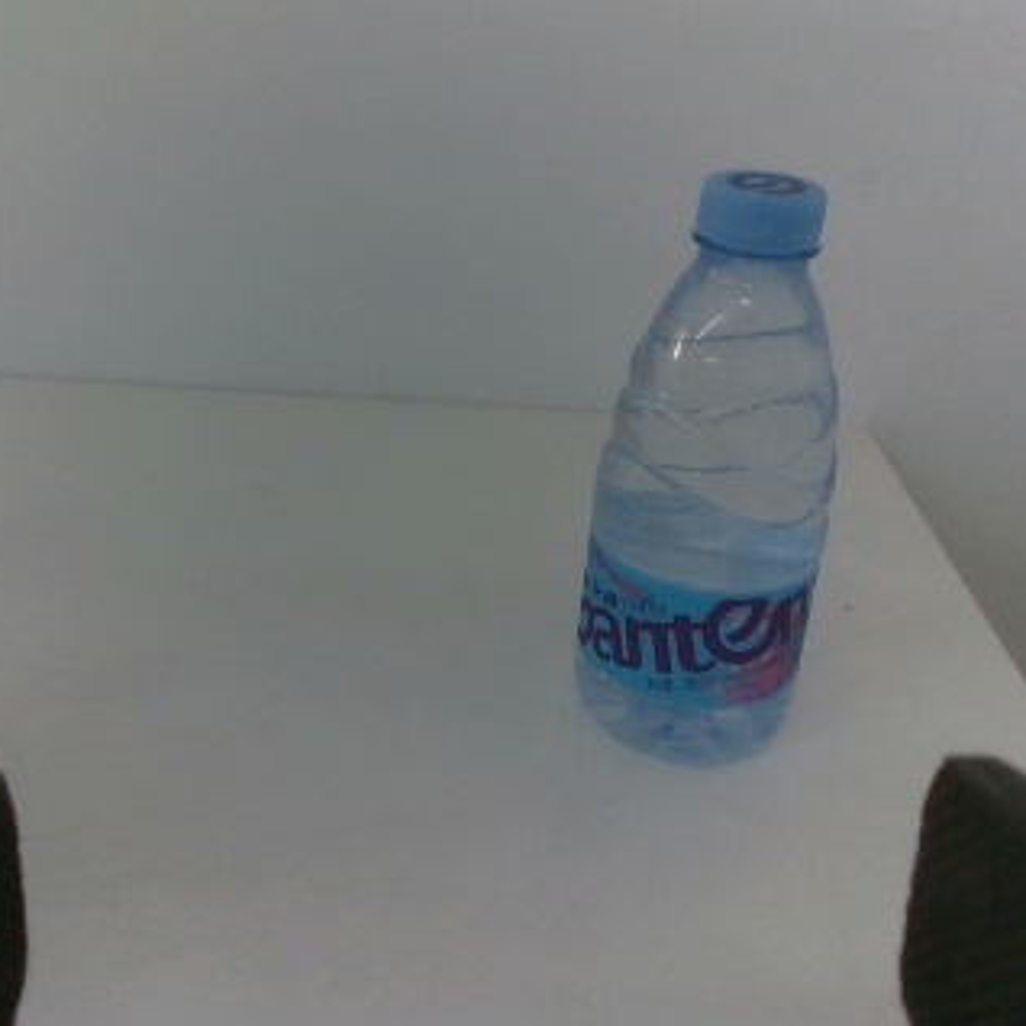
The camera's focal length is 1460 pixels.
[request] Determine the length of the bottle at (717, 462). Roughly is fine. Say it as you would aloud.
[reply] one hundred sixty-one millimetres
